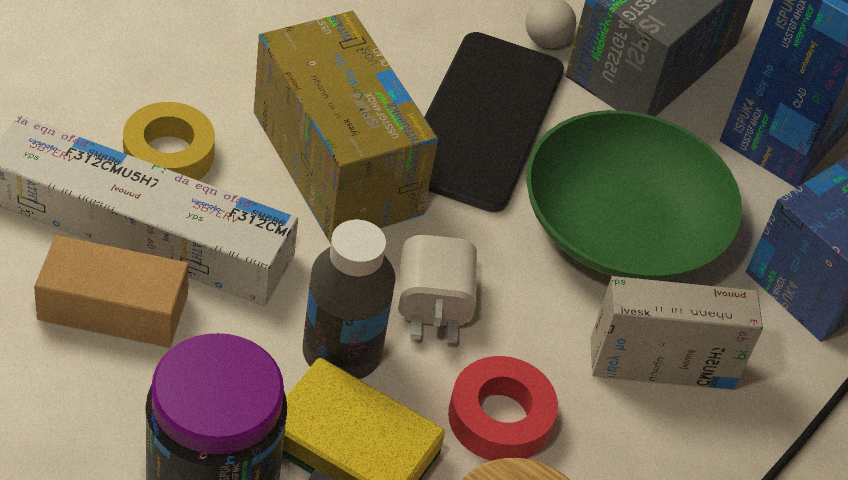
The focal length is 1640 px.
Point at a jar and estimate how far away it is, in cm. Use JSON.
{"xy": [215, 412], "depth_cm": 82.0}
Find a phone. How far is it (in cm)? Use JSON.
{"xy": [488, 118], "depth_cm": 110.8}
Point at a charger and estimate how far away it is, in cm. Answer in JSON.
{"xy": [437, 283], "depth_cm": 97.7}
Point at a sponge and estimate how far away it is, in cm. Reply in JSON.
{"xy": [355, 429], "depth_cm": 91.5}
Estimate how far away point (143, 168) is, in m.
1.002
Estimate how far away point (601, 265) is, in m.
1.002
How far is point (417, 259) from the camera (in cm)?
98.8
